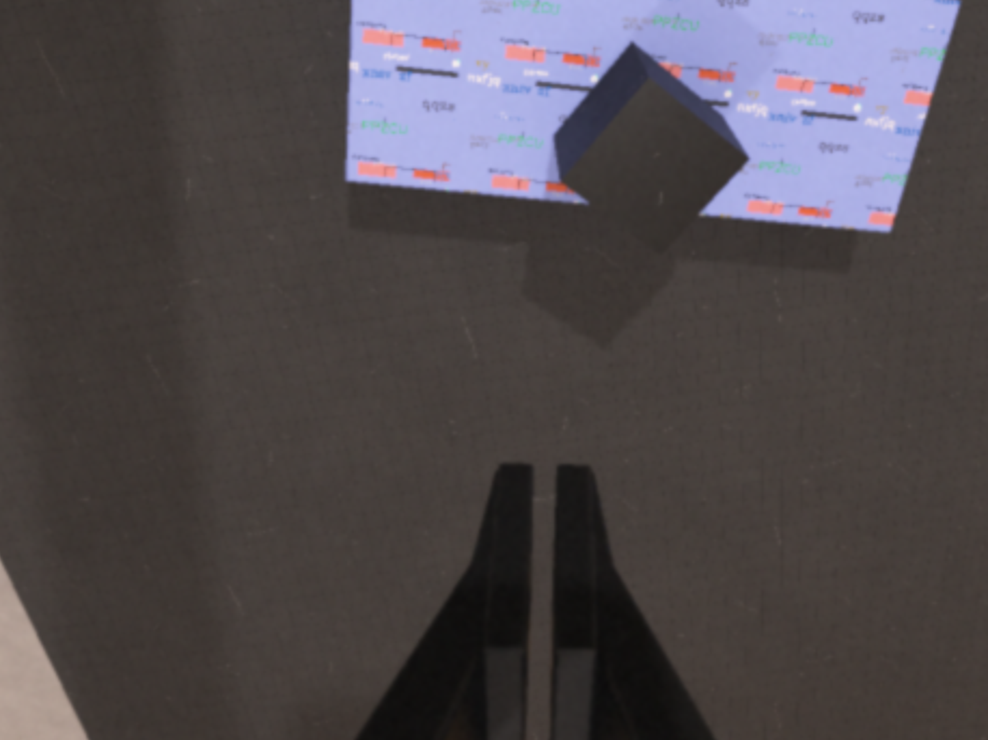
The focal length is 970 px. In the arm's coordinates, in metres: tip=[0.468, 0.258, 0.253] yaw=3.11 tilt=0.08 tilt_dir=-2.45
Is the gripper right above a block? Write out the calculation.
Block: pixel (646, 149)
Where the gripper would land: (514, 45)
Error right in the image ≈ 0.046 m
Error up in the image ≈ -0.024 m
Image right, in the arm's axes = (cos(yaw), sin(yaw)) = (cos(3.11), sin(3.11)) = (-1.000, 0.032)
Image up, in the arm's axes = (-sin(yaw), cos(yaw)) = (-0.032, -1.000)
Move = error right · image right + error up · image up = 0.046 · (-1.000, 0.032) + (-0.024) · (-0.032, -1.000) = (-0.045, 0.025) m
Goal = tip + move = (0.468, 0.258) + (-0.045, 0.025) = (0.423, 0.283) m
Distance to move = √((-0.045)² + 0.025²) = 0.051 m
Lined up (within 0.02 m)? 0.051 ≥ 0.02, so no
